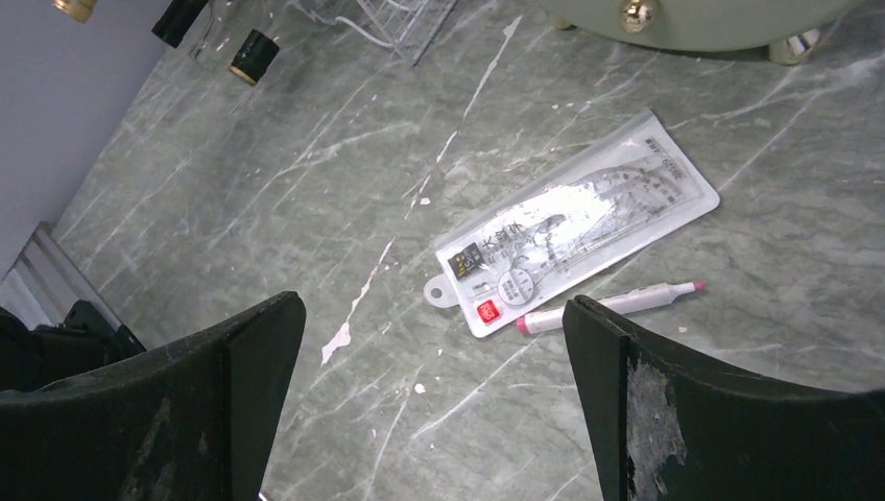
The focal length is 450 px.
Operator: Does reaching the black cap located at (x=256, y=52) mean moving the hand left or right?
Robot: Pretty sure it's left.
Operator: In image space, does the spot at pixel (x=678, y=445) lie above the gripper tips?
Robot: No.
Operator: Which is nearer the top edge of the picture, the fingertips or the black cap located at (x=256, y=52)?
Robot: The black cap located at (x=256, y=52) is nearer the top of the picture than the fingertips.
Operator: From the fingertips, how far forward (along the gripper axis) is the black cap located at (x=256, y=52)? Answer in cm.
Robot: I'd say 33.6cm.
